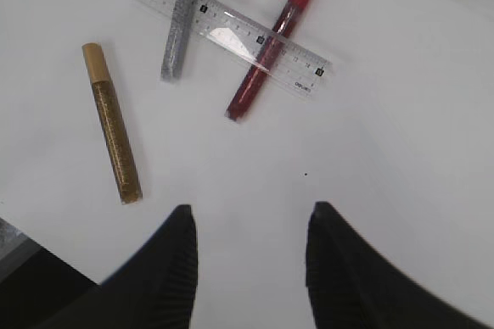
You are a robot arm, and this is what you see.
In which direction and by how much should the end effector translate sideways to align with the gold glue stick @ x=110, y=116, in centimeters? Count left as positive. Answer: 10.4
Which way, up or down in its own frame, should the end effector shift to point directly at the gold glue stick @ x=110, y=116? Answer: down
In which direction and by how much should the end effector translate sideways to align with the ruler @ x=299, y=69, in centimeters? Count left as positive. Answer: -4.0
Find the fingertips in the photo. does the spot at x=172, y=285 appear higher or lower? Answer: lower
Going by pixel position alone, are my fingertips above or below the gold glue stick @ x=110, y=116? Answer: below
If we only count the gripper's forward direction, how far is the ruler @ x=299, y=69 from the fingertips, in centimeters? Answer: 19.4
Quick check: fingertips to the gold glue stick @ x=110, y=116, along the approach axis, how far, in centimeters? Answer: 20.4
